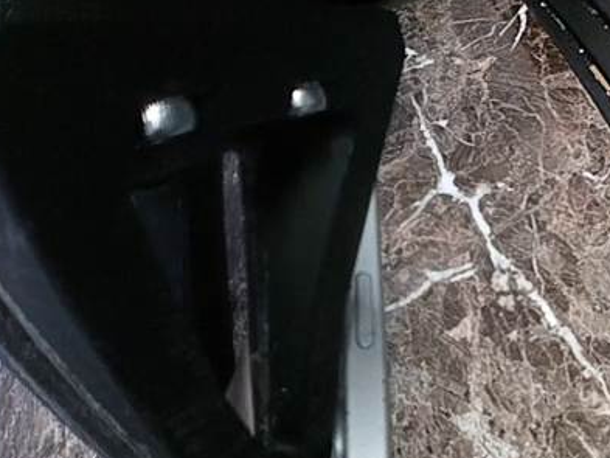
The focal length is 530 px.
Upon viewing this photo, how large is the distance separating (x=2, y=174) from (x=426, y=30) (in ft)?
1.511

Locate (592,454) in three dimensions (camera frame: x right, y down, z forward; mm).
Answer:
(129, 103, 203)

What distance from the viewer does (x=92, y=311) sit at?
0.048m

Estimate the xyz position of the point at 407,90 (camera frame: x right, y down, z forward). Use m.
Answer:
(0.081, -0.111, 0.412)

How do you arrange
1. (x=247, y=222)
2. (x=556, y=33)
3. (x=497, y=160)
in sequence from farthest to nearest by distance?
1. (x=556, y=33)
2. (x=497, y=160)
3. (x=247, y=222)

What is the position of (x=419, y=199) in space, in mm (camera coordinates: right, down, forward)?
(76, -20, 346)

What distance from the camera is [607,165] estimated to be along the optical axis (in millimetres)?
274

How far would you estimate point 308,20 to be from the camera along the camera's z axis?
65mm

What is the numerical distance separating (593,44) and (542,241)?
0.540 ft

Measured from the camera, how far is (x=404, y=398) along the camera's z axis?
0.277 metres

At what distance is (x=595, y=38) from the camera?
328 millimetres

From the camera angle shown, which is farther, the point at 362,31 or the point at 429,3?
the point at 429,3

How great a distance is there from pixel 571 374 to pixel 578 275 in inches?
2.14

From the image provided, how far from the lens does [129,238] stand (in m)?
0.050

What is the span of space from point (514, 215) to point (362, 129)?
0.817 feet

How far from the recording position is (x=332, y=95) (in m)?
0.070

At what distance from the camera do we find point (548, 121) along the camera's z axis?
1.033ft

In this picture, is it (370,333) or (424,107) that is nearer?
(370,333)

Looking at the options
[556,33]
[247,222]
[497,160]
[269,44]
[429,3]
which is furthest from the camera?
[429,3]

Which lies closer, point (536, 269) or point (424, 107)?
point (536, 269)

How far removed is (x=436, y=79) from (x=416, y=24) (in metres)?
0.093

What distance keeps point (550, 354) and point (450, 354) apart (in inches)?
2.16

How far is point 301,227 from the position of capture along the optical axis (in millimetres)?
76
